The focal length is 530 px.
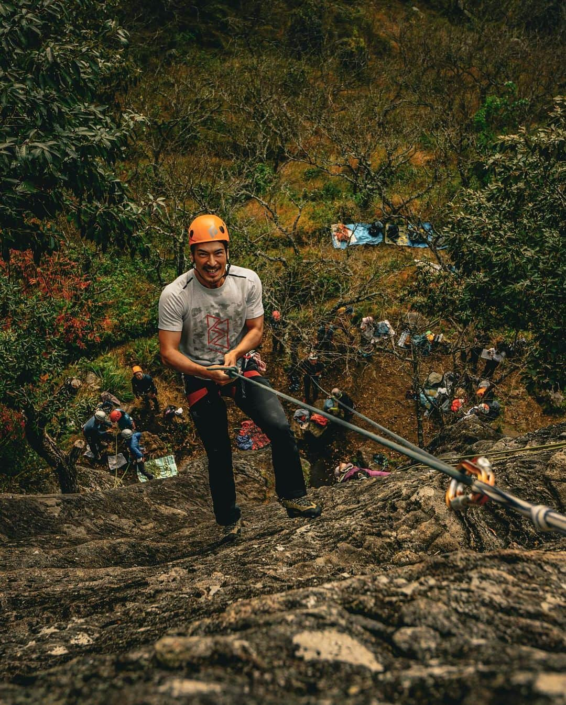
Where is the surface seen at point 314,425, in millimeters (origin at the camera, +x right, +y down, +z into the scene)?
(752, 1727, 12602)

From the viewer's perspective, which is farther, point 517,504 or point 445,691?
point 517,504

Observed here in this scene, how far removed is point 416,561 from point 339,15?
107ft

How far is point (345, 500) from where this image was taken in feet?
14.5

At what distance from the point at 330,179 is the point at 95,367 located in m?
12.0

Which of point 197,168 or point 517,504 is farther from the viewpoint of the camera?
point 197,168

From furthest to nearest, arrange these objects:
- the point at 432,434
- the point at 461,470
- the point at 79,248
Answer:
the point at 79,248 → the point at 432,434 → the point at 461,470

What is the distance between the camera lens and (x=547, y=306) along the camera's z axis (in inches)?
228

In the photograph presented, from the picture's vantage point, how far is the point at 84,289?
47.3ft

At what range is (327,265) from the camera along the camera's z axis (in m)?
15.5

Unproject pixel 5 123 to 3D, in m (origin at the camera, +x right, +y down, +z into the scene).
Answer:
(-2.11, -1.75, 4.05)

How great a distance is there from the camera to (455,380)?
11.3 meters

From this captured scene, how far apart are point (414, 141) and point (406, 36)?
1337cm

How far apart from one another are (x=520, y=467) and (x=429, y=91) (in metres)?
23.2

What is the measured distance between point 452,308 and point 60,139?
6.27 metres

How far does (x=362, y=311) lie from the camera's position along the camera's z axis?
15531mm

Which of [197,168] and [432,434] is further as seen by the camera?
[197,168]

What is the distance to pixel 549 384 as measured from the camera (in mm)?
6262

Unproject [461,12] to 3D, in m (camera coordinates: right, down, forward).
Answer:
(10.35, -19.74, 30.84)

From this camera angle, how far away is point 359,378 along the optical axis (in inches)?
566

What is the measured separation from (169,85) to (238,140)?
454 centimetres

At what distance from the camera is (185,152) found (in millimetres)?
20828

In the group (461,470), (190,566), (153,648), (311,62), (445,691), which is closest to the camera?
(445,691)
